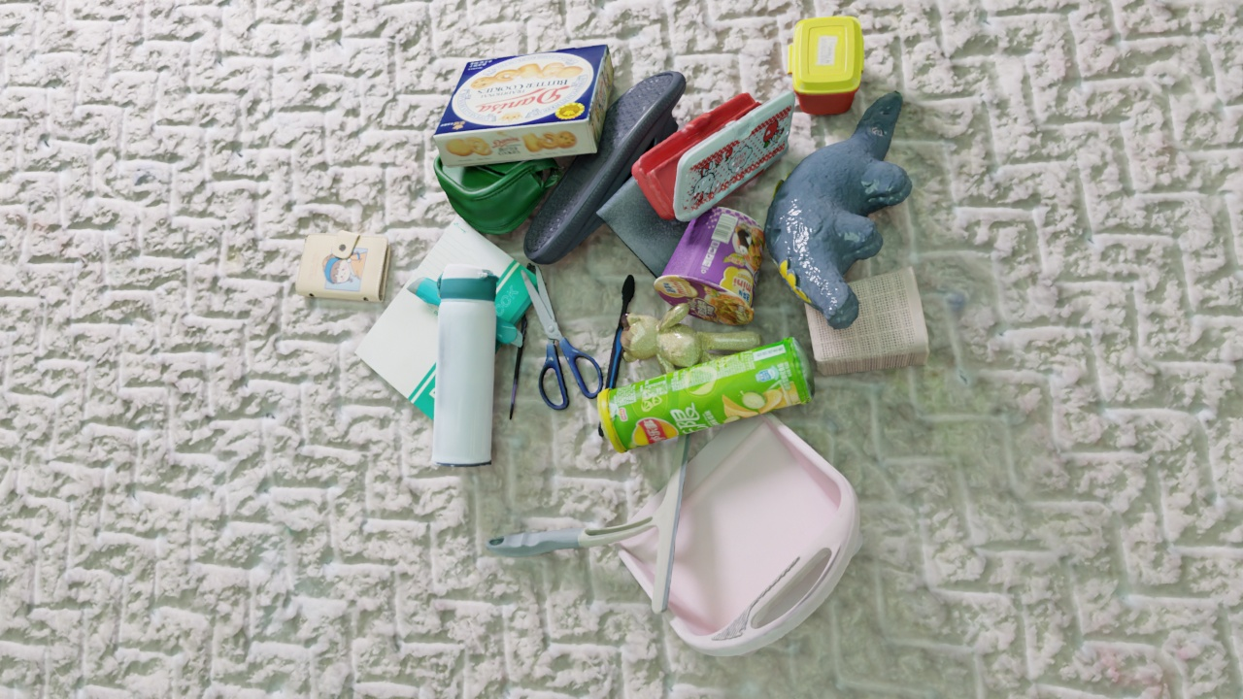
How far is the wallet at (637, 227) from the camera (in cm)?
99.5
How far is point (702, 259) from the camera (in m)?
0.919
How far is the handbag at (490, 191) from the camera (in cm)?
105.0
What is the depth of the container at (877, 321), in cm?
92.5
